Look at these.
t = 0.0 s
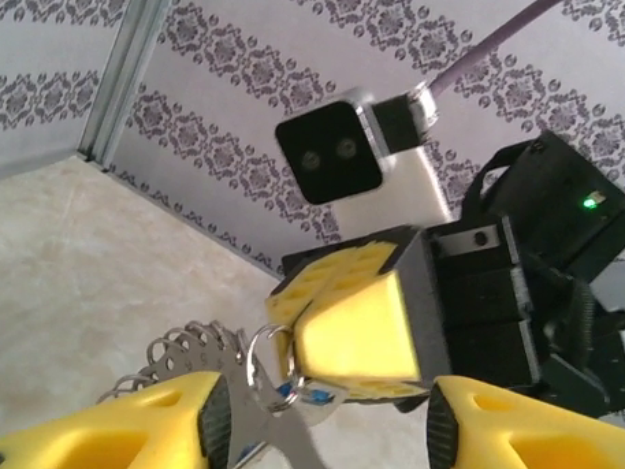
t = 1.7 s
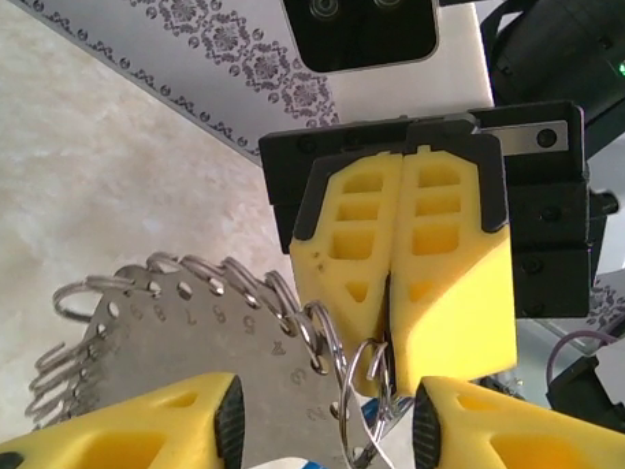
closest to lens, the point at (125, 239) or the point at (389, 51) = point at (389, 51)
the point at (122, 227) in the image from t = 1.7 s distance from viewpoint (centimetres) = 44.9
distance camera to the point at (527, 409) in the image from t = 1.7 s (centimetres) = 7.7
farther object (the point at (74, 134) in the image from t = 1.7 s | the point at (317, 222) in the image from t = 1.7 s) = point at (74, 134) in the image from t = 1.7 s
